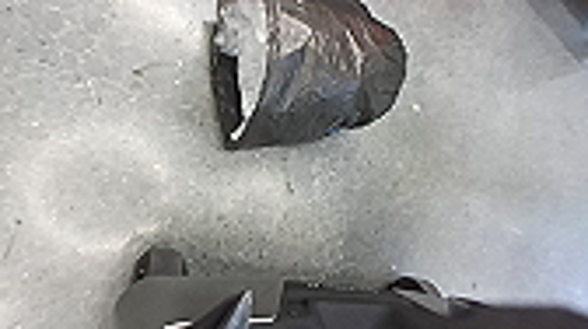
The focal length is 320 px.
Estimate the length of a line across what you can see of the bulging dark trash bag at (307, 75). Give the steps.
Real size ≈ 35.5 cm
Opposite edges: (215, 75), (404, 75)
Size in the image = 404 - 215 = 189 px
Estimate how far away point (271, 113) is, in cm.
47.4
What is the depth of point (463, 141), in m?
0.976
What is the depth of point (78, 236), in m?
0.542
